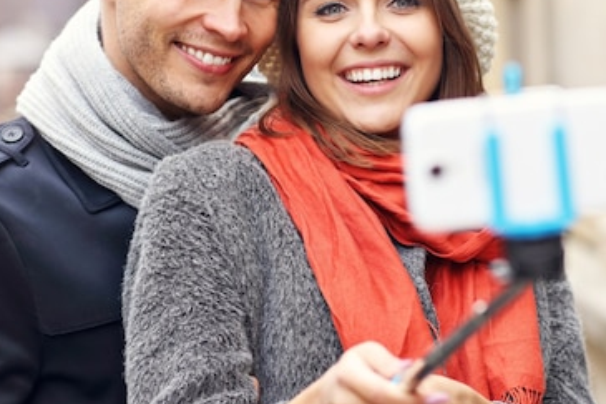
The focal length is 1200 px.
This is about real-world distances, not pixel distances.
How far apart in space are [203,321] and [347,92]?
1.82ft

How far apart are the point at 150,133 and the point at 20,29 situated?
2617 cm

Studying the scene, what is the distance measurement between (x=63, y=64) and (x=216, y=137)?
330 millimetres

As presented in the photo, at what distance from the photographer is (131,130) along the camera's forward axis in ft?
7.36

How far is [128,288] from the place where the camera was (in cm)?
198

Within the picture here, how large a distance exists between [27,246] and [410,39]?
30.3 inches

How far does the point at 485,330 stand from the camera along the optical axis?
198 cm

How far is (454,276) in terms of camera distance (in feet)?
6.75

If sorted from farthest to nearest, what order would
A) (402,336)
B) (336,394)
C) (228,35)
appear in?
(228,35), (402,336), (336,394)

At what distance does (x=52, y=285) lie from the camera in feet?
6.93

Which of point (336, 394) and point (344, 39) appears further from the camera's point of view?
point (344, 39)

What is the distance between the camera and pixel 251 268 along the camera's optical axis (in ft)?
6.26

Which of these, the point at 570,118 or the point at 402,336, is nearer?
the point at 570,118

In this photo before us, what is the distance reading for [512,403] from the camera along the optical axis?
1.91 meters

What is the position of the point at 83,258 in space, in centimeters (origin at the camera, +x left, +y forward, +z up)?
(39, 216, -10)

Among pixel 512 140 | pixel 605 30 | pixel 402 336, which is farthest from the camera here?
pixel 605 30

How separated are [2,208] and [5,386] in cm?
31

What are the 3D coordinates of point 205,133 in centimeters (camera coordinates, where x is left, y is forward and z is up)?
(19, 238, 14)

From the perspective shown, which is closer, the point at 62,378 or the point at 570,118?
the point at 570,118

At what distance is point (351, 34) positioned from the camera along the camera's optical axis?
211cm

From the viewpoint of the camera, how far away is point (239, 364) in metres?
1.80

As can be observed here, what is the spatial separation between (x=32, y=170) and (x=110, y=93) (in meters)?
0.21

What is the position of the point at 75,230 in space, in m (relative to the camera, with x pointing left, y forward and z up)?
(0.41, 2.17, -0.05)
